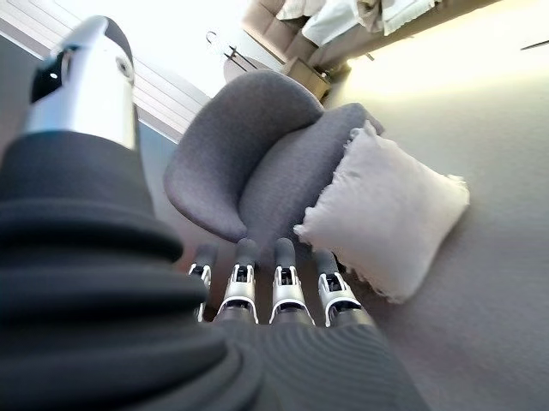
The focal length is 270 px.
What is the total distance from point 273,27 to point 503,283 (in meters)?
2.109

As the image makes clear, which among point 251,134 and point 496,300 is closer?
point 496,300

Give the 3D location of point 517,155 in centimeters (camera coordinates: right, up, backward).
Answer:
(67.9, 9.3, -69.9)

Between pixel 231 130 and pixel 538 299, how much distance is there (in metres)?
1.098

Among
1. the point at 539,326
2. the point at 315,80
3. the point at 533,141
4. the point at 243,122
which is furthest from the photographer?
the point at 315,80

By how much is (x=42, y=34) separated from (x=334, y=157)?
200.0 cm

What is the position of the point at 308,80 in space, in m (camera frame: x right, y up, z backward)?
(0.386, 0.800, -1.933)

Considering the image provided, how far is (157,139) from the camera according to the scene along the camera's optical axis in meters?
1.261

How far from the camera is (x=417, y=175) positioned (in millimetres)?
694

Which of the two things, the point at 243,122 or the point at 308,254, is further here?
the point at 243,122

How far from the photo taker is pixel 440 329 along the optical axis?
62.7 centimetres

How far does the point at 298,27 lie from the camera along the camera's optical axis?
207.6 centimetres

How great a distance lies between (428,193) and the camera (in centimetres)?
68.9

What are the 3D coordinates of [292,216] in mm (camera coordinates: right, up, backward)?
(108, -73, -773)

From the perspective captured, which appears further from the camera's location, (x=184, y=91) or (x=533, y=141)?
(x=184, y=91)

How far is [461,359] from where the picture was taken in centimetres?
56.7

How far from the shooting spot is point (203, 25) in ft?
6.387

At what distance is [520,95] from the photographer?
77.7 cm

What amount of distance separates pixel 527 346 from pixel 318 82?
1.820 m

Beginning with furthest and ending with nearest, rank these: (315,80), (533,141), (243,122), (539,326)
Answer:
(315,80), (243,122), (533,141), (539,326)

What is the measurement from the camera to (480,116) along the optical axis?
848 mm

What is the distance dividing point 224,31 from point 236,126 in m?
1.171

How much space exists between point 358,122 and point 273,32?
1.626m
